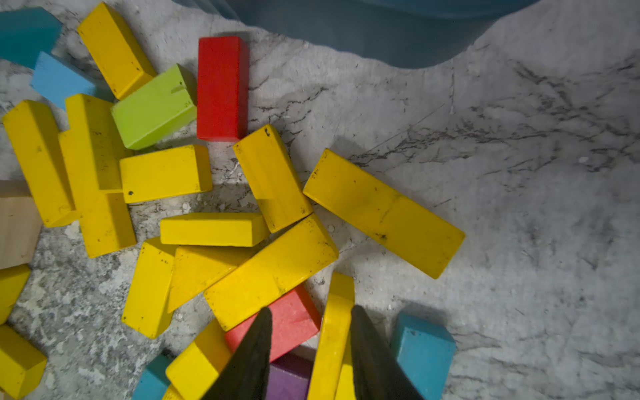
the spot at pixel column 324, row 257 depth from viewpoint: 14 centimeters
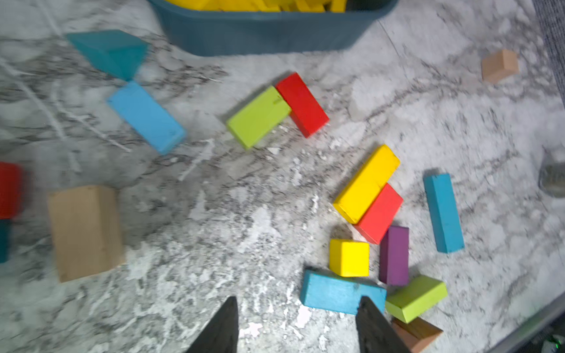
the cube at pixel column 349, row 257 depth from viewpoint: 20 centimeters
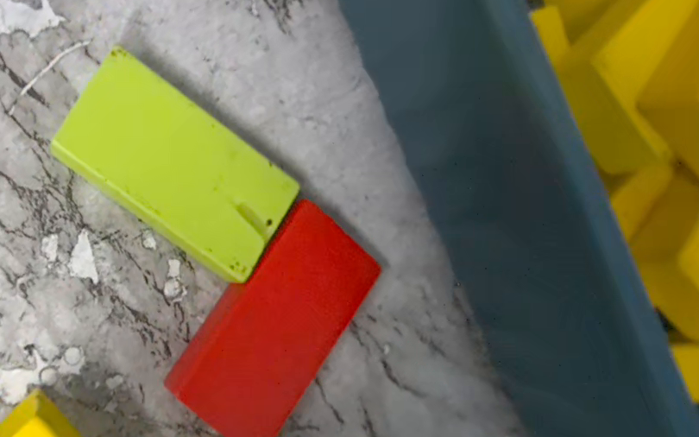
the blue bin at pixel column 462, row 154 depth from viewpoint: 16 centimeters
